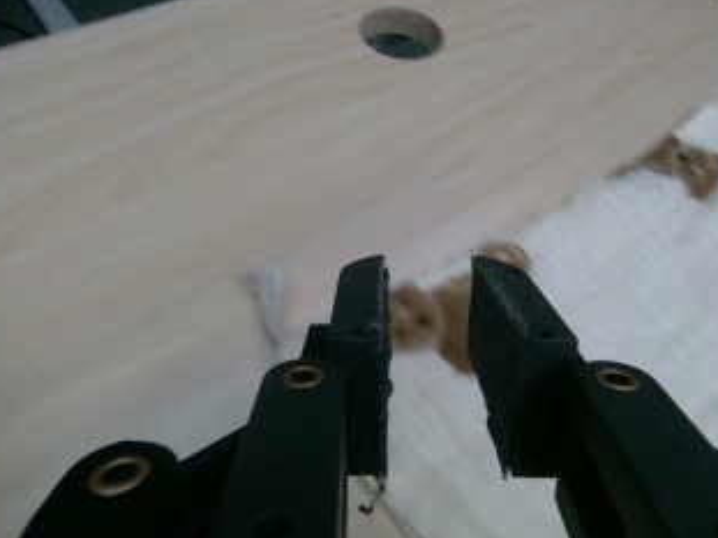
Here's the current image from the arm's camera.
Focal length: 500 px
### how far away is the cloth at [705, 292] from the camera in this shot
21.3 cm

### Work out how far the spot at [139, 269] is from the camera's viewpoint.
19.8 cm

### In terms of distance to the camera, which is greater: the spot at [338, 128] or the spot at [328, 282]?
the spot at [338, 128]

